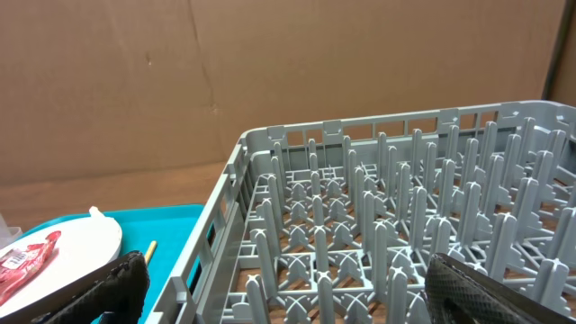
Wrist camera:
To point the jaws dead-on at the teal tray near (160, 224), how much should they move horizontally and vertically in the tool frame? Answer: 19.4 cm left and 20.4 cm down
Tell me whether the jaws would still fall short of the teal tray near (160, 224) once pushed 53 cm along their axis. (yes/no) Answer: no
